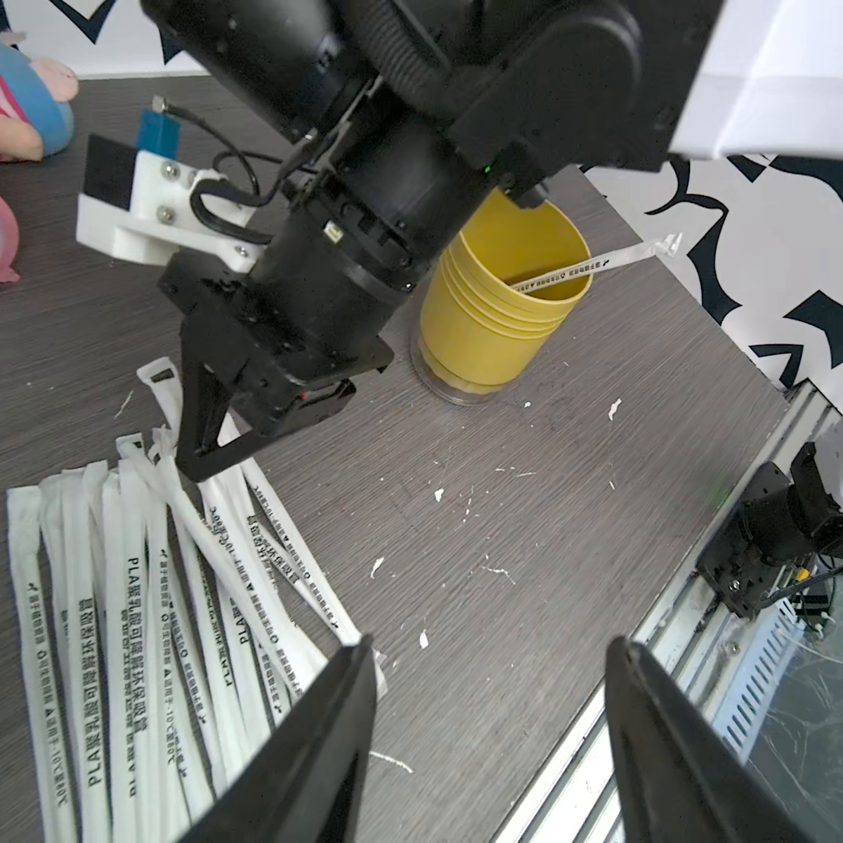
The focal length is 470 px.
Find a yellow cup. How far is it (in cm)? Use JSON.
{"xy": [486, 326], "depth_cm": 35.9}
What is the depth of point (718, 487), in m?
0.54
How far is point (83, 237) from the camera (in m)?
0.20
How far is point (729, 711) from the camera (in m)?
0.41
